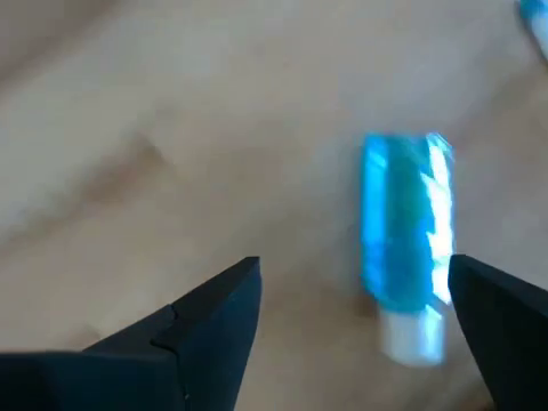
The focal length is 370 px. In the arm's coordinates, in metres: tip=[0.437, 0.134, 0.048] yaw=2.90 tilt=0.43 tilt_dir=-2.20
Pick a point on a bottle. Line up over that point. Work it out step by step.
Bottle: pixel (405, 241)
Spot straight below the gripper: (337, 254)
Gap right in the picture ≈ 0.020 m
Gap up in the picture ≈ 0.007 m
Picture right, in the arm's axes = (cos(yaw), sin(yaw)) = (cos(2.90), sin(2.90)) = (-0.971, 0.239)
Picture up, in the arm's axes = (-sin(yaw), cos(yaw)) = (-0.239, -0.971)
Move = gap right × picture right + gap up × picture up = 0.020 × (-0.971, 0.239) + 0.007 × (-0.239, -0.971) = (-0.021, -0.002) m
Target = tip + move = (0.437, 0.134) + (-0.021, -0.002) = (0.416, 0.132) m
Distance to move = √((-0.021)² + (-0.002)²) = 0.021 m
Lined up before the move (within 0.02 m)? 0.021 ≥ 0.02, so no
